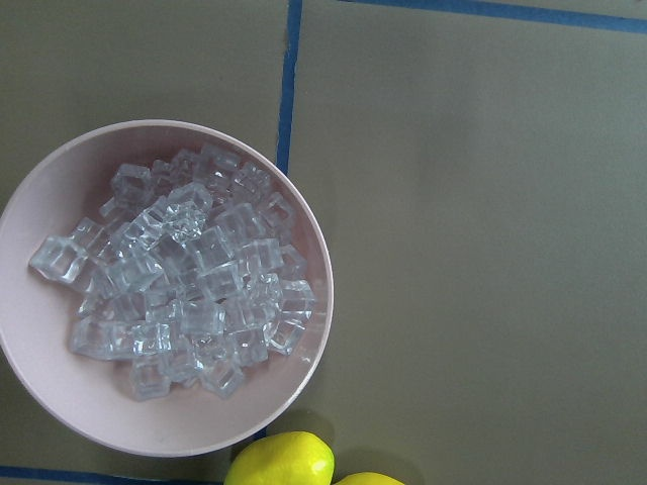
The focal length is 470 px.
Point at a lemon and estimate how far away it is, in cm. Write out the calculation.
Position in the image: (295, 457)
Edge pixels: (236, 458), (333, 458)
Size in the image = 333 - 236 = 97 px
Real size ≈ 7.5 cm
Distance = focal length * real size / size in the image = 470 * 7.5 / 97 = 36.3 cm
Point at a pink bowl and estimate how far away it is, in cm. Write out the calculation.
Position in the image: (82, 389)
Edge pixels: (166, 120), (166, 456)
Size in the image = 456 - 120 = 336 px
Real size ≈ 19.9 cm
Distance = focal length * real size / size in the image = 470 * 19.9 / 336 = 27.8 cm
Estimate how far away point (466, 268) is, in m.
0.373
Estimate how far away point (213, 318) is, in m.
0.315
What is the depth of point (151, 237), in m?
0.302
